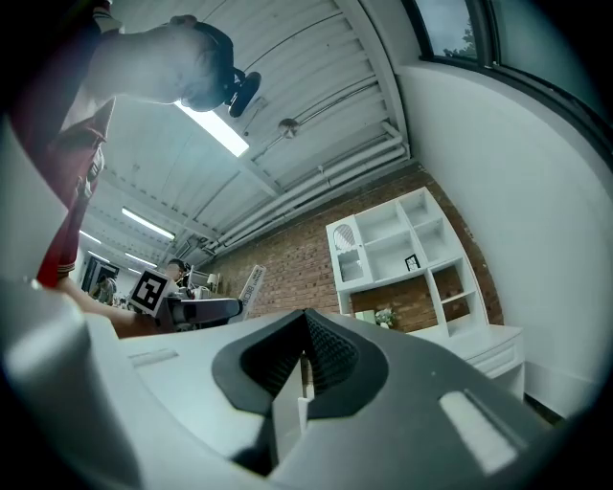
Relative to the spot at pixel (400, 278), how far back does the spot at pixel (199, 291) sit? Round it.
~93 cm

What is the depth value of the spot at pixel (408, 134)? Round it.
~132 cm

How far from the camera would you say the spot at pixel (295, 256) is? Round it.
~194 cm

Give the depth of the spot at pixel (272, 208) relative to the camera. Round it.
~200 cm

From the camera, how far is the spot at pixel (330, 183)? Round it.
~170 cm

I want to know how far the spot at pixel (331, 157) is from the camera. Round it.
~179 cm

